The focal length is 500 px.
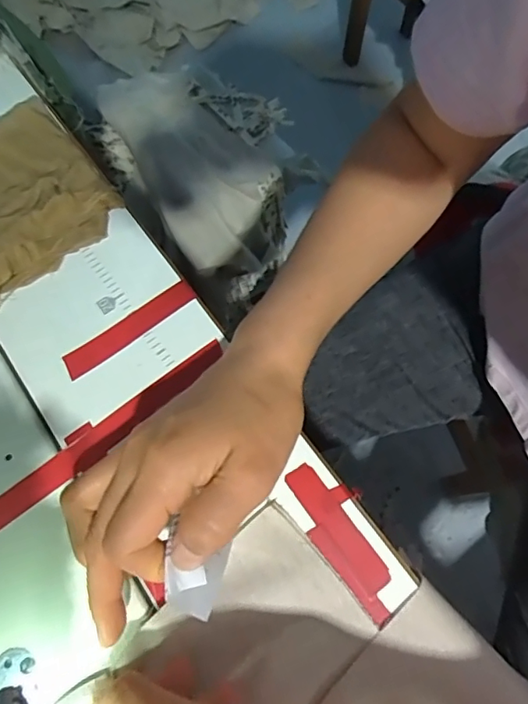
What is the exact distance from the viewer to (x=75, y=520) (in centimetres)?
26.1

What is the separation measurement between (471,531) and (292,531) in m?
0.835

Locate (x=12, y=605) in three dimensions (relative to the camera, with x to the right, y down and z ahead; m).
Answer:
(-0.136, 0.135, 0.284)

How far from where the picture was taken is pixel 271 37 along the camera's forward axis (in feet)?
4.668

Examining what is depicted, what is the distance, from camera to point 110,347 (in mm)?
323

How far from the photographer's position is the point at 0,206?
0.346 meters

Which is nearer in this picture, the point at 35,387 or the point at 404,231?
the point at 35,387

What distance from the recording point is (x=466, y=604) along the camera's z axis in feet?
3.117

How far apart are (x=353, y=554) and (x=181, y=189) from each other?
52.3 cm

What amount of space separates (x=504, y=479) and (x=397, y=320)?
0.252 metres

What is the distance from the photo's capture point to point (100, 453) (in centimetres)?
30.6

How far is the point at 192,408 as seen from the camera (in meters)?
0.247

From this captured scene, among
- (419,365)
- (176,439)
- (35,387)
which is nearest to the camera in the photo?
(176,439)

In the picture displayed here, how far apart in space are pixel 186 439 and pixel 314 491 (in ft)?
0.329

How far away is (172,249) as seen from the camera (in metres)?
0.679

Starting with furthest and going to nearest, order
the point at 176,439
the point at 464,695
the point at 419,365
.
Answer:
the point at 419,365, the point at 464,695, the point at 176,439

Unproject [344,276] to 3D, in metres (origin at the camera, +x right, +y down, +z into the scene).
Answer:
(0.049, -0.047, 0.305)

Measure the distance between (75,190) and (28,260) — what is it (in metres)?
0.061

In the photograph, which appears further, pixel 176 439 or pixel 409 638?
pixel 409 638

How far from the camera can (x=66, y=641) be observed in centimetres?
28.0

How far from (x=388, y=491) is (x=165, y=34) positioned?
134.0 centimetres

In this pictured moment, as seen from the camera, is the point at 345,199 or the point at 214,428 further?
the point at 345,199

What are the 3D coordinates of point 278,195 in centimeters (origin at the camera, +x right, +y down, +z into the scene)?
(2.1, -24.2, 75.2)
